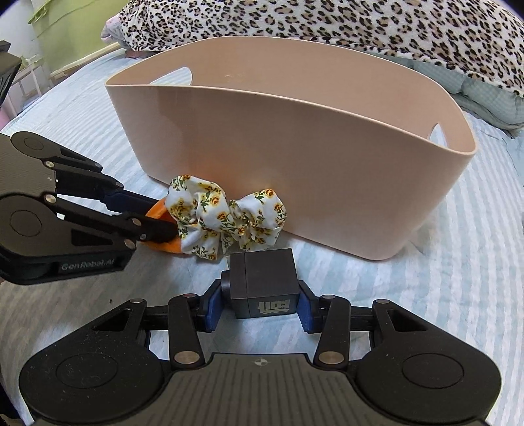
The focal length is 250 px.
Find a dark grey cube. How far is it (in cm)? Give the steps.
Pixel: (262, 282)
Endpoints: (223, 287), (298, 280)
Span in pixels = √((298 − 223)² + (287 − 280)²) = 75 px
Physical span ≈ 3.9 cm
Distance from the camera = focal length × physical span / span in pixels = 250 × 3.9 / 75 = 13.0 cm
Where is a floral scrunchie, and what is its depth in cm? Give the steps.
Pixel: (226, 220)
Endpoints: (169, 212), (280, 231)
Span in pixels = √((280 − 169)² + (231 − 212)²) = 113 px
Physical span ≈ 7.1 cm
Distance from the camera = focal length × physical span / span in pixels = 250 × 7.1 / 113 = 15.7 cm
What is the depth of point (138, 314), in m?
0.077
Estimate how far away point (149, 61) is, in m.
0.196
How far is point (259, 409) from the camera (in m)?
0.042
